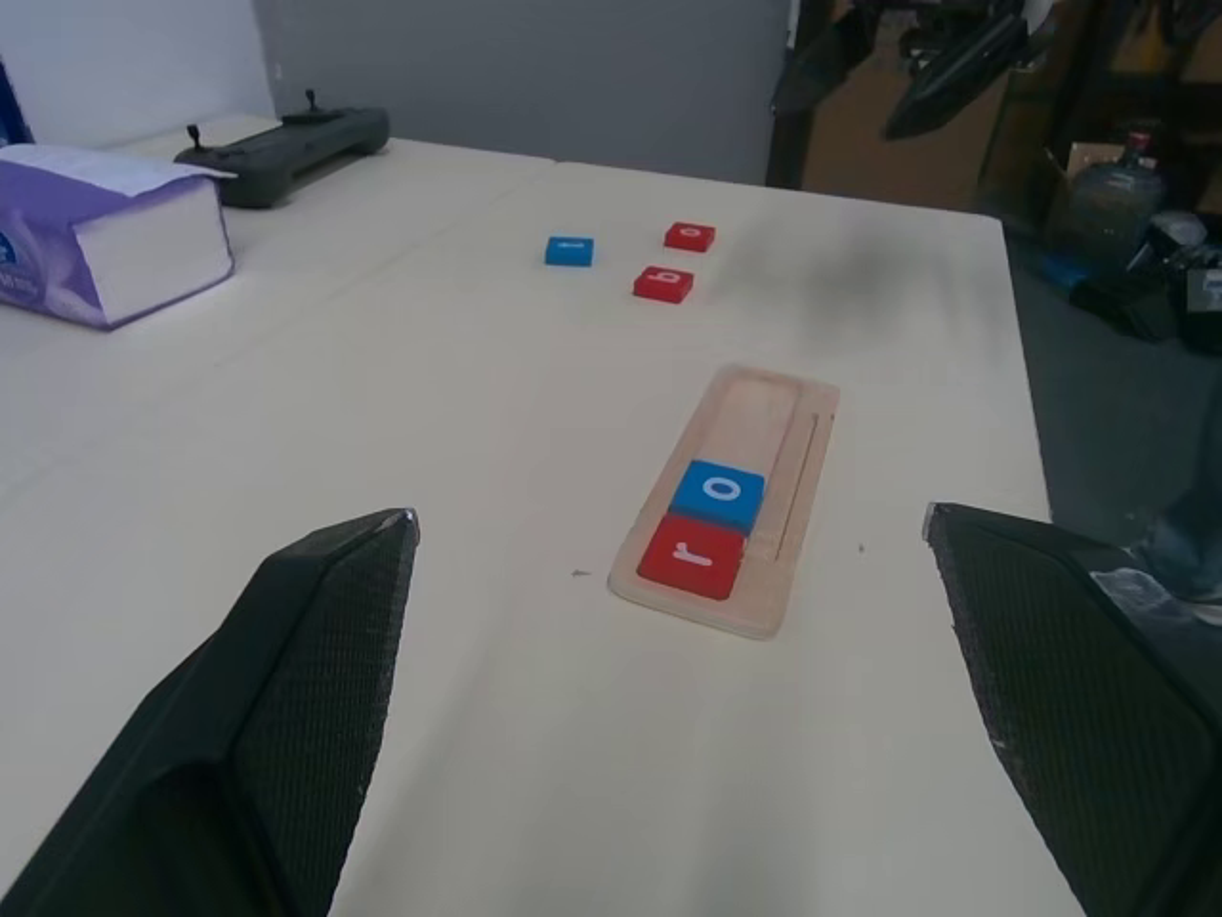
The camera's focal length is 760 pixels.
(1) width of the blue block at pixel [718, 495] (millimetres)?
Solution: Around 34 millimetres across.
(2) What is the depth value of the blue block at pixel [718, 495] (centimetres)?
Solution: Looks like 31.8 centimetres.
